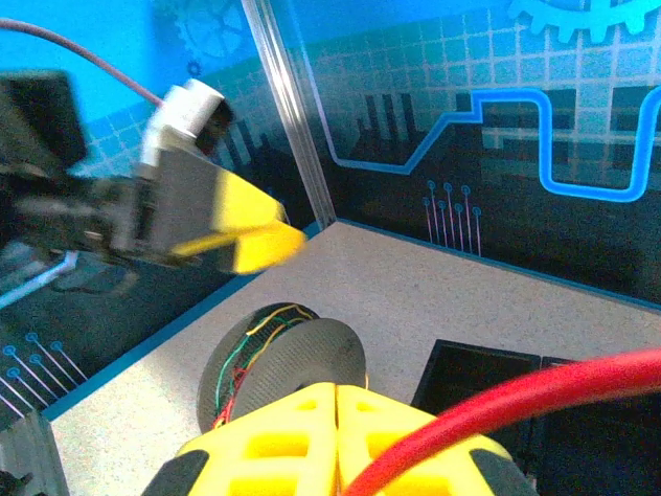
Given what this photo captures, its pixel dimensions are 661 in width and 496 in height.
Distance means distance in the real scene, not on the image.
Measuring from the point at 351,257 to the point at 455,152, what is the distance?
0.996ft

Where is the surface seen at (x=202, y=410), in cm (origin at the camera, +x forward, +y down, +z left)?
(43.7, 17.5, 13.8)

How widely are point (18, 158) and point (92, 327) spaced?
0.606 metres

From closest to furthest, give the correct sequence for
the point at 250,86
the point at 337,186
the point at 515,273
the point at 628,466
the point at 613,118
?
the point at 628,466, the point at 613,118, the point at 515,273, the point at 250,86, the point at 337,186

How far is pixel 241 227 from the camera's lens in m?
0.225

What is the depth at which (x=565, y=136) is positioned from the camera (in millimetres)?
548

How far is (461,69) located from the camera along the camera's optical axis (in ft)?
1.992

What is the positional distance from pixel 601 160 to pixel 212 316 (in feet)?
2.331

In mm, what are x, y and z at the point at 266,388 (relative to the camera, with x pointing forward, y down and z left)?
(410, 142, 65)

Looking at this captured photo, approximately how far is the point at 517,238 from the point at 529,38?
0.310 meters

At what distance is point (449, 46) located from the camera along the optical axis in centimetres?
60.2

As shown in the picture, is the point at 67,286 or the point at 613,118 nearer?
the point at 613,118

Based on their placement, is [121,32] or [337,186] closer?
[121,32]

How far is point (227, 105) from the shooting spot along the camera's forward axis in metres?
0.300

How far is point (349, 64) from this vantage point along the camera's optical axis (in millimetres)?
761

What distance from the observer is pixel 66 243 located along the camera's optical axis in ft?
0.931

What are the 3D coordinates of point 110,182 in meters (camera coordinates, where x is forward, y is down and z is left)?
(0.281, -0.045, 0.151)

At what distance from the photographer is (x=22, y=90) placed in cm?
24.5

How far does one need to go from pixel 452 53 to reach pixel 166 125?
481 millimetres

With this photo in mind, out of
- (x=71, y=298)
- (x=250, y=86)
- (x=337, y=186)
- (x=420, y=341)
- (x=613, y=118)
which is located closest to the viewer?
(x=613, y=118)

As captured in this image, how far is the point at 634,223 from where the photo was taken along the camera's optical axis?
540 millimetres

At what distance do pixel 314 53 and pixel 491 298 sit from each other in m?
0.571

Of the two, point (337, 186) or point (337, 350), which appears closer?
point (337, 350)
